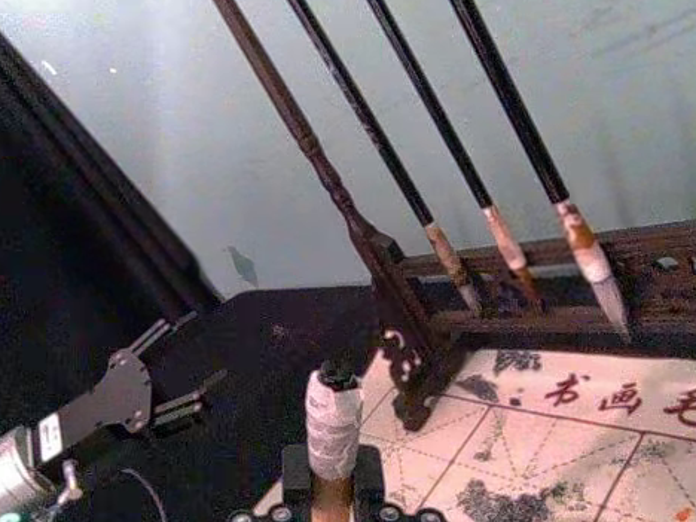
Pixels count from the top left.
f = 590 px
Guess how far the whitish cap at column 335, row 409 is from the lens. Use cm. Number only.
13.2
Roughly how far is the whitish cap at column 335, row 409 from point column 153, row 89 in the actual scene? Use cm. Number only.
66.0
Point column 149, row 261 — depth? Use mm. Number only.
942
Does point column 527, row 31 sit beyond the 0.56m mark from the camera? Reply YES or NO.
NO.
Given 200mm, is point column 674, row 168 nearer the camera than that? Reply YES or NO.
NO.
